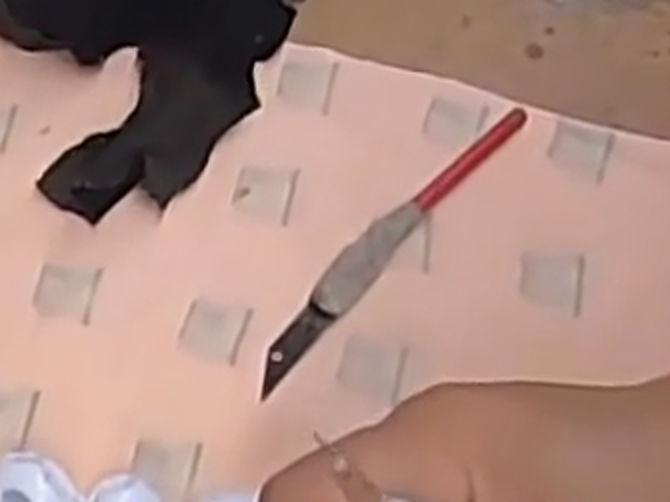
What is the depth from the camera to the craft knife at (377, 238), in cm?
40.9
